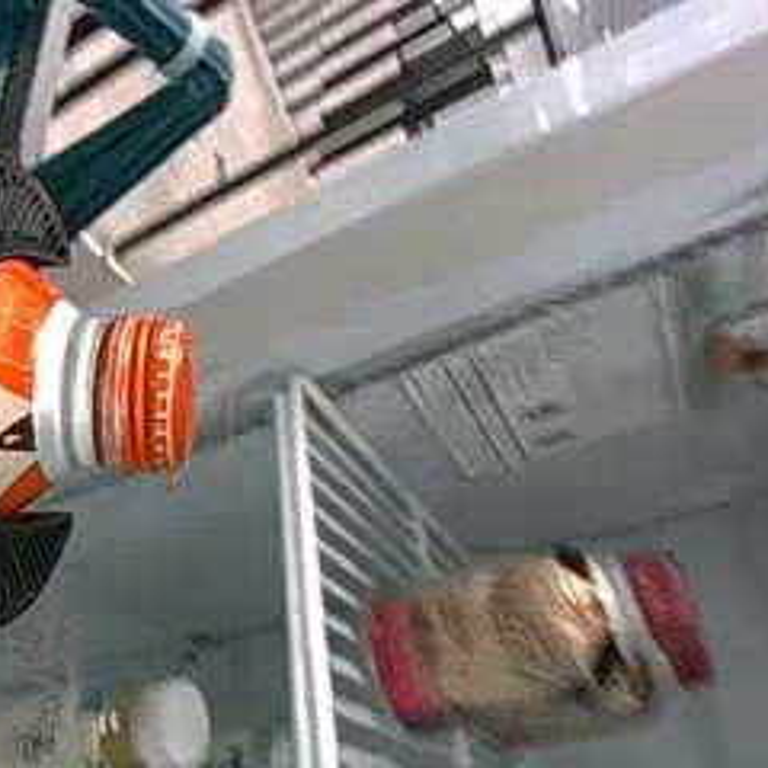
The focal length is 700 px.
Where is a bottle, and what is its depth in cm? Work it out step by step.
Position in the image: (539, 648)
Edges: (380, 688), (695, 615)
Apparent size = sqrt((695 - 380)**2 + (688 - 615)**2) = 323 px
Actual size ~ 12.6 cm
Distance from the camera = focal length * actual size / apparent size = 700 * 12.6 / 323 = 27.3 cm
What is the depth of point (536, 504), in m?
0.510
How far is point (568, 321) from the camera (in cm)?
35.2
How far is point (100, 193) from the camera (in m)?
0.231
